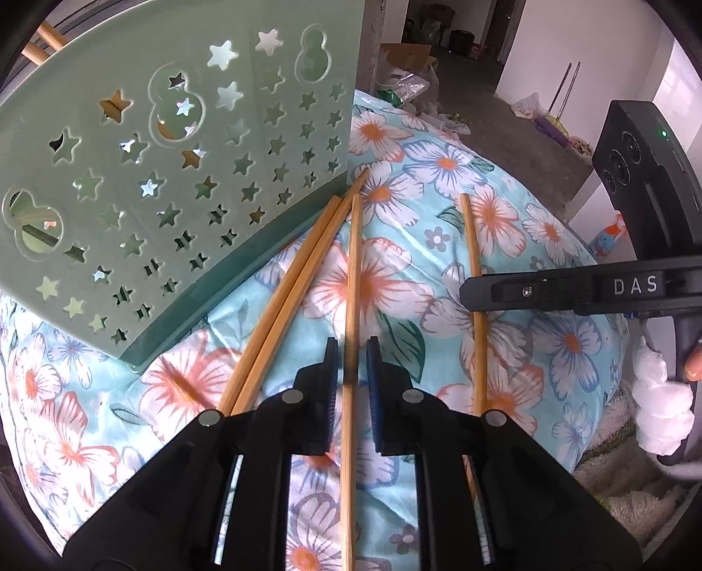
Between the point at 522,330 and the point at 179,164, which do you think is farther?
the point at 522,330

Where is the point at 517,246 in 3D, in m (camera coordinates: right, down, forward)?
(0.124, -0.025, 0.176)

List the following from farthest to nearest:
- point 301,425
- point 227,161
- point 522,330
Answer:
point 522,330
point 227,161
point 301,425

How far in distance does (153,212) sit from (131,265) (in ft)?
0.081

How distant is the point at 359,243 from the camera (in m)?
0.157

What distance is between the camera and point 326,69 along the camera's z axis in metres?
0.092

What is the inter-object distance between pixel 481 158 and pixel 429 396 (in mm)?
227

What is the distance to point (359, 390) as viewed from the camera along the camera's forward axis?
119 mm

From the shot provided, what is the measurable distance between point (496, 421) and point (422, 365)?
66 mm

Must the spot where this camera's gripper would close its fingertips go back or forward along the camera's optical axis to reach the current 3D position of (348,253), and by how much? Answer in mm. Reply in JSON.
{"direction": "forward", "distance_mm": 26}

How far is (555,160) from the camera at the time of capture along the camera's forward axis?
1.356 meters

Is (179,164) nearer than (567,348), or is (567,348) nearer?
(179,164)

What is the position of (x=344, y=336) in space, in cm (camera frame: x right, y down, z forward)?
(-0.4, 2.9, 13.3)

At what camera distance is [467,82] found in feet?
6.342

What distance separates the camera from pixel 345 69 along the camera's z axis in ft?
0.327

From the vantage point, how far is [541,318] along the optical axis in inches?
5.70

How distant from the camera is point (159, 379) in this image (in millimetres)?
101

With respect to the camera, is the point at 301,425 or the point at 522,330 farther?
the point at 522,330

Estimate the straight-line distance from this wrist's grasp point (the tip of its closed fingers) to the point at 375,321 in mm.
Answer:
19

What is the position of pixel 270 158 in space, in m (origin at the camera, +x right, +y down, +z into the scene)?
(-0.037, -0.055, 0.109)

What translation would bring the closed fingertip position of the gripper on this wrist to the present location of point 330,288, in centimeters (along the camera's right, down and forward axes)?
(-1.2, -3.0, 1.5)

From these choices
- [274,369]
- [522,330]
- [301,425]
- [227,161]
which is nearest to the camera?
[301,425]

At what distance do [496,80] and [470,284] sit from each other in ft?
12.027

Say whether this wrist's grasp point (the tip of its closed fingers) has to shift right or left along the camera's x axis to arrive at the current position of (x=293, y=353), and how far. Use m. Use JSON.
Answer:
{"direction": "left", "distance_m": 0.029}

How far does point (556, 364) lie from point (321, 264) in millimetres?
160

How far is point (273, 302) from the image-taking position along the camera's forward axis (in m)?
0.131

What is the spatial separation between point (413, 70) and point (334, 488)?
4.464 feet
